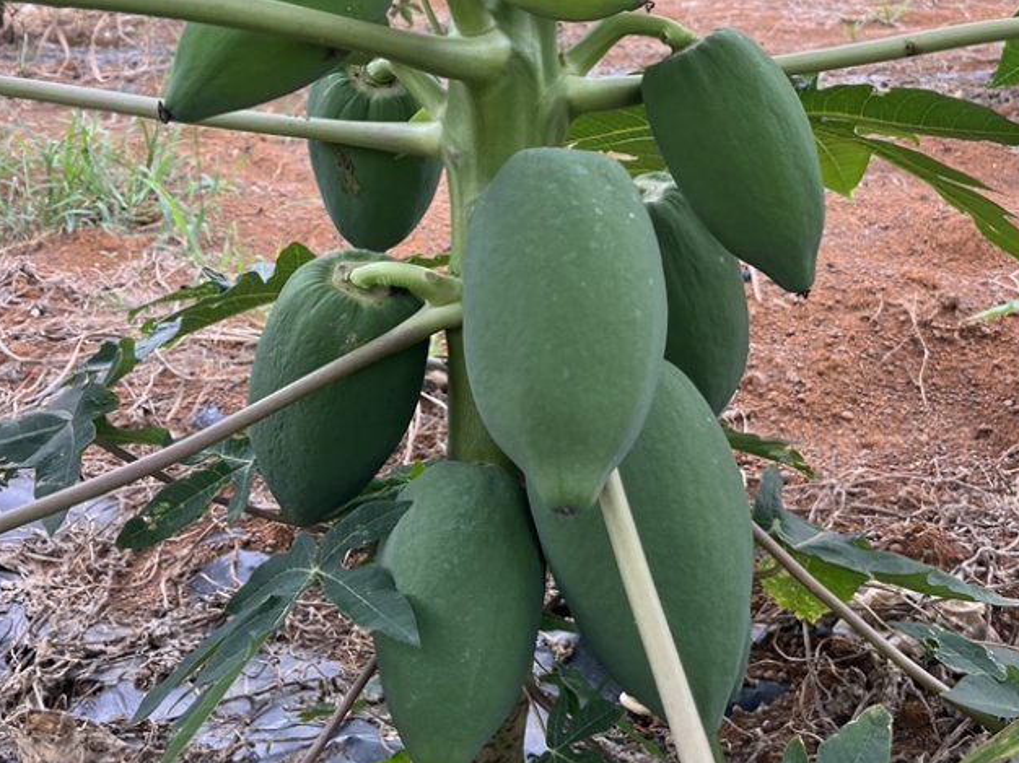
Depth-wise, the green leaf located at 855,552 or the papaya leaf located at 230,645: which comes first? The papaya leaf
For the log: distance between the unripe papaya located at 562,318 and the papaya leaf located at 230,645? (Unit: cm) 29.8 centimeters
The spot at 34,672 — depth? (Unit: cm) 157.3 centimeters
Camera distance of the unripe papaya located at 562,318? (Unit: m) 0.981 meters
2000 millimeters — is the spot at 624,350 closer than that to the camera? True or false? True
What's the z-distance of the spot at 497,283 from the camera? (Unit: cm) 101.8 centimeters
